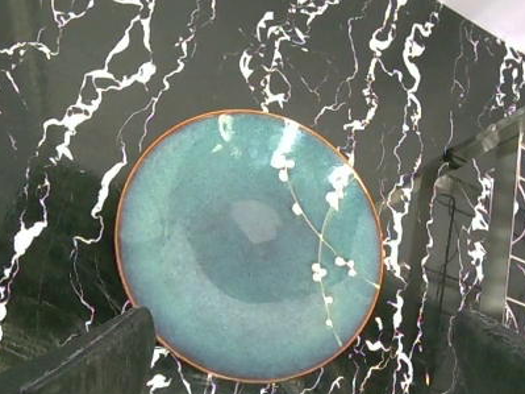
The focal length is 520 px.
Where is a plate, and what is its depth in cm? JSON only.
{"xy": [249, 245], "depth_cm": 41.3}
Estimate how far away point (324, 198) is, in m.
0.44
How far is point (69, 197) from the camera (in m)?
0.37
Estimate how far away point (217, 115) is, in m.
0.40
